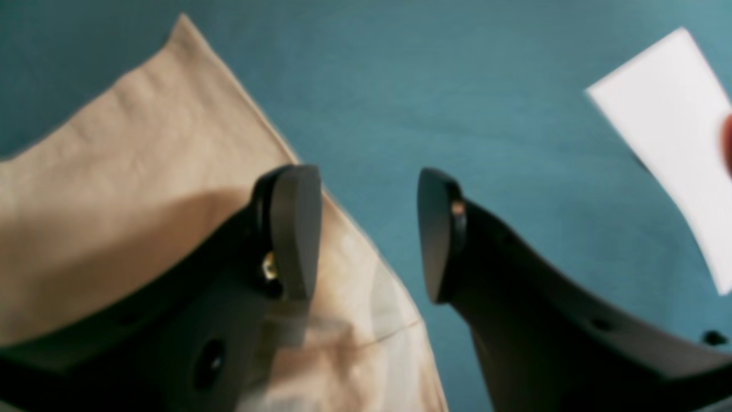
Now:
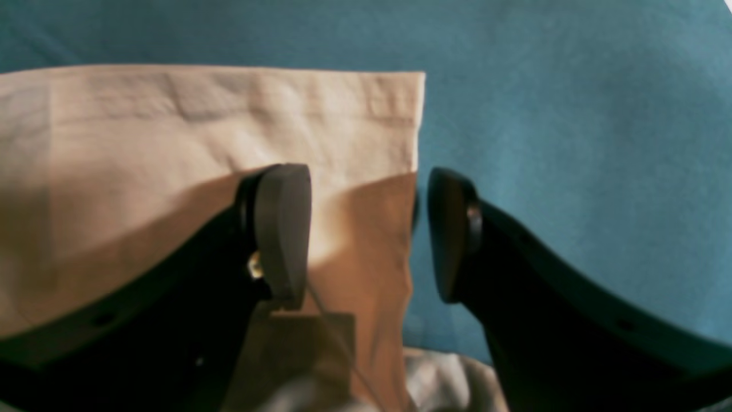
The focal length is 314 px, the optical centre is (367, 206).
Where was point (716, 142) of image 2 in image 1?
[577, 244]
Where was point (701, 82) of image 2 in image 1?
[564, 202]
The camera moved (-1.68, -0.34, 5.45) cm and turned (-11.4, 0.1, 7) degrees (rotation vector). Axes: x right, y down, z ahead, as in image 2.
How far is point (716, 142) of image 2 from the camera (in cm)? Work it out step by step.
Match in image 1: (577, 244)
Lens distortion: too large to triangulate
Depth by eye: about 11.5 cm
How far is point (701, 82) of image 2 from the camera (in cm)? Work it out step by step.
Match in image 1: (564, 202)
Lens distortion: too large to triangulate
Depth by eye: about 11.1 cm
